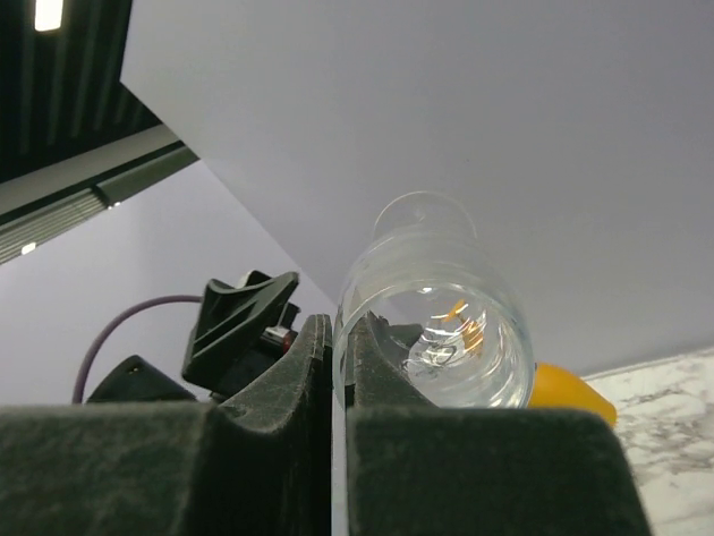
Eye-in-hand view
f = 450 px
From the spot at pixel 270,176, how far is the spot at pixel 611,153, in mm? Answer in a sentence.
A straight line from the spot at pixel 270,176 to the spot at pixel 611,153 would be 701 mm long.

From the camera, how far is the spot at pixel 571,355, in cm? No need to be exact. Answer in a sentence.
Seen from the camera, the spot at pixel 571,355 lies at a depth of 89 cm.

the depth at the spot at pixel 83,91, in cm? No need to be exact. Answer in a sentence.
The distance from the camera to the spot at pixel 83,91 is 250 cm.

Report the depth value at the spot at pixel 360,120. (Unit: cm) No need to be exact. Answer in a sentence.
The camera is separated from the spot at pixel 360,120 by 83 cm.

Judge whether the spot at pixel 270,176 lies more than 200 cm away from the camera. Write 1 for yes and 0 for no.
0

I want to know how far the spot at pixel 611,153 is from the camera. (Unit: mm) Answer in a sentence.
The distance between the lens and the spot at pixel 611,153 is 648 mm.

